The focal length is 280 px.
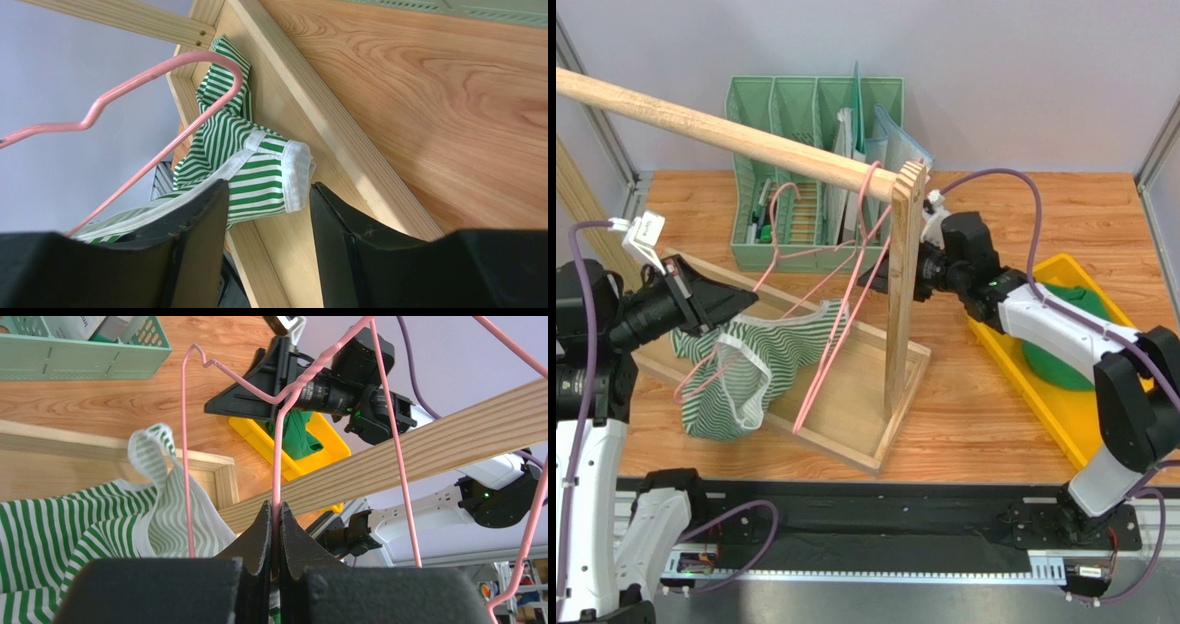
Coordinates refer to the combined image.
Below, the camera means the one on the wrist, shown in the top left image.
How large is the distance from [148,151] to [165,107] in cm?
12.7

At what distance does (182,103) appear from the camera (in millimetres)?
525

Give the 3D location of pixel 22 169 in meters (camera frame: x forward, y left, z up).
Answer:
(0.580, 0.526, -0.034)

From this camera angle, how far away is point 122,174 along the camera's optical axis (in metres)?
0.714

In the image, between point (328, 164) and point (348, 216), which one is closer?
point (348, 216)

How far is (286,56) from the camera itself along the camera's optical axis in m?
0.321

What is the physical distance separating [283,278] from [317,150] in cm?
18.3

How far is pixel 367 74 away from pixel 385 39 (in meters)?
0.036

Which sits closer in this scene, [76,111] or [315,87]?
[315,87]

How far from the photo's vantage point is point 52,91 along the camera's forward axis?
548 mm

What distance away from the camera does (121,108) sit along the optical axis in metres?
0.637

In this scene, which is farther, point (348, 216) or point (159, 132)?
point (159, 132)

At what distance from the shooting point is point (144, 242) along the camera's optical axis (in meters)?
0.065

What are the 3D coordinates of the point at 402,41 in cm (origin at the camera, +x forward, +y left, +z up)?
(25.9, -12.5, 10.5)

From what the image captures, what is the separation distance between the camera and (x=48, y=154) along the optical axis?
595 mm

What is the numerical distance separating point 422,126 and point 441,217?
8.1 centimetres

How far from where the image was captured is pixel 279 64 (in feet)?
1.020
